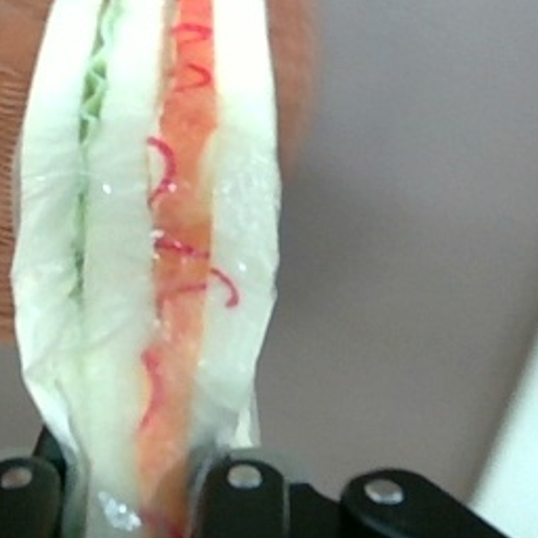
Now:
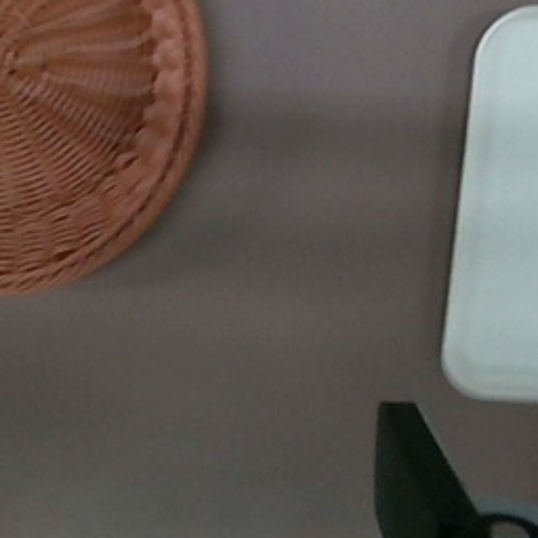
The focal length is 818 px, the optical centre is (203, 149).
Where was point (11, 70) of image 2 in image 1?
hidden
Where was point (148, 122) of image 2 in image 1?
hidden
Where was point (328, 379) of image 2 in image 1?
hidden
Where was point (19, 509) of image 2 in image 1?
out of view
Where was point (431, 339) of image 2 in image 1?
hidden
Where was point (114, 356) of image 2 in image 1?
hidden
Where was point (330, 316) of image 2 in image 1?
[342, 454]
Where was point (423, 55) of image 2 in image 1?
out of view
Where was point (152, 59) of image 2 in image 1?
hidden
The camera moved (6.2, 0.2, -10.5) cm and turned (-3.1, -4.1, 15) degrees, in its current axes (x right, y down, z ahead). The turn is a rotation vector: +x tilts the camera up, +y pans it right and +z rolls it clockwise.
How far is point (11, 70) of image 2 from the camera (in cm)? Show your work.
In image 1: hidden, so can't triangulate
Estimated depth ≈ 53.3 cm
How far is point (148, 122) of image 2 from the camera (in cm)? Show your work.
In image 1: hidden, so can't triangulate
Estimated depth ≈ 51.9 cm
